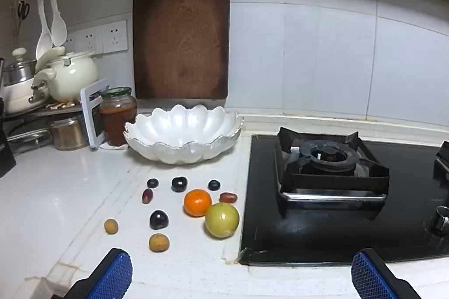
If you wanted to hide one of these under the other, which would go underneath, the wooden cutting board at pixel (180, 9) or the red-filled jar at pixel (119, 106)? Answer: the red-filled jar
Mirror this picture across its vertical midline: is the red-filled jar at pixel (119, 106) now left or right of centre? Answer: right
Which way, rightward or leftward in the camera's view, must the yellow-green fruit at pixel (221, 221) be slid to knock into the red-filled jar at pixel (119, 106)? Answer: leftward
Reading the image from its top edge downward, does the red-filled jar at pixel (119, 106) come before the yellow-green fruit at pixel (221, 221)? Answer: yes
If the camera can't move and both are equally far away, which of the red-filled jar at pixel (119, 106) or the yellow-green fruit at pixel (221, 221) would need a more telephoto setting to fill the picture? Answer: the yellow-green fruit
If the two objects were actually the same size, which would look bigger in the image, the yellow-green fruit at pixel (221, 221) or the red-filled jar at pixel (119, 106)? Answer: the yellow-green fruit
